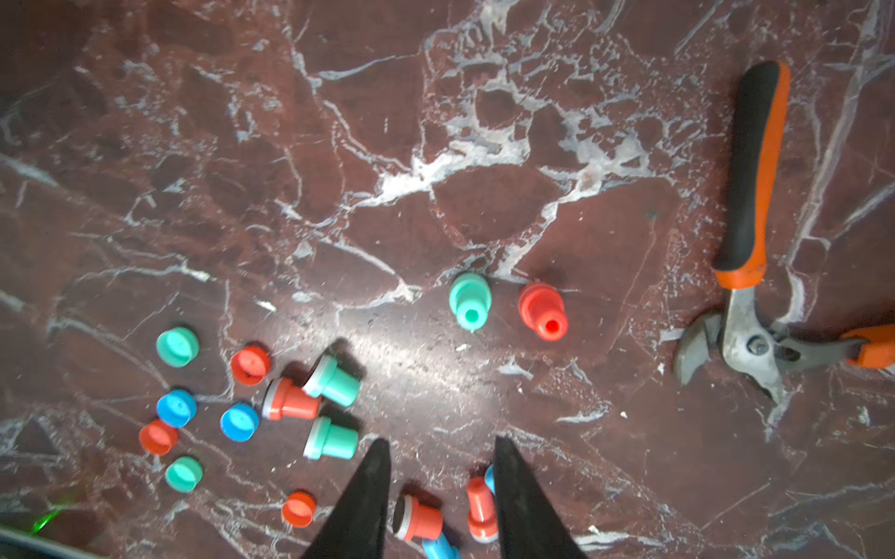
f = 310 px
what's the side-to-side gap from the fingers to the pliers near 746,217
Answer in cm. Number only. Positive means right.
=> 16.6
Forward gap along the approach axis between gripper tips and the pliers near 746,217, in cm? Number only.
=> 10.5
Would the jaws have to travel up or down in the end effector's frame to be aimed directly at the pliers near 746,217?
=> up
